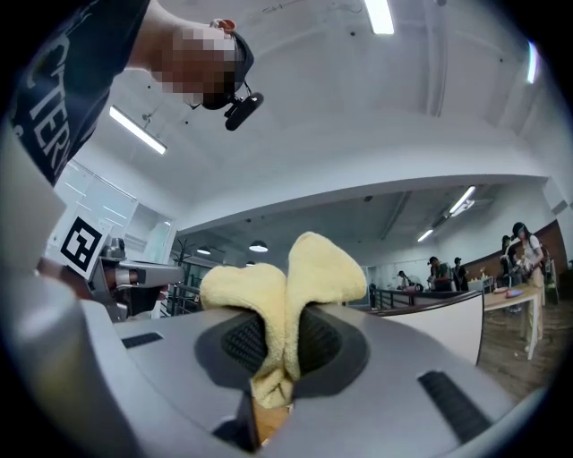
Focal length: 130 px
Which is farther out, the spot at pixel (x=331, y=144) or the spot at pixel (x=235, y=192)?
spot at pixel (x=235, y=192)

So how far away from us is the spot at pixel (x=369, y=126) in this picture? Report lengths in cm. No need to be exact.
149

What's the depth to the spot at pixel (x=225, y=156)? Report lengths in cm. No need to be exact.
254

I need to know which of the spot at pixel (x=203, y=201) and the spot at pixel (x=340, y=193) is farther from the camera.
spot at pixel (x=203, y=201)

